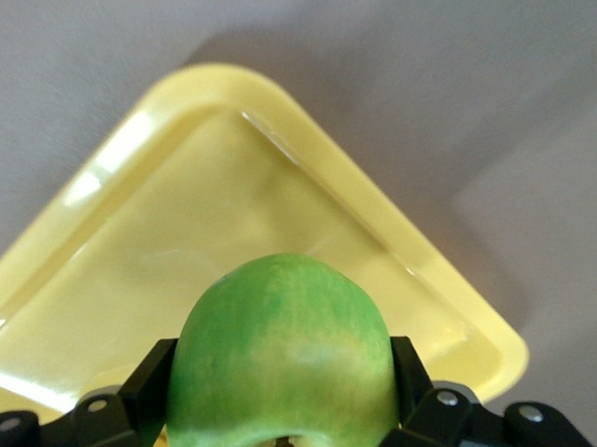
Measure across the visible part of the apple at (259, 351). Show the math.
True span ~ 6.9 cm
Edges: (175, 351), (391, 351)
Span in pixels = 391 - 175 = 216 px
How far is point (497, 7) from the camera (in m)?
0.17
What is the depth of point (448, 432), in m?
0.09
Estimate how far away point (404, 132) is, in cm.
19.0
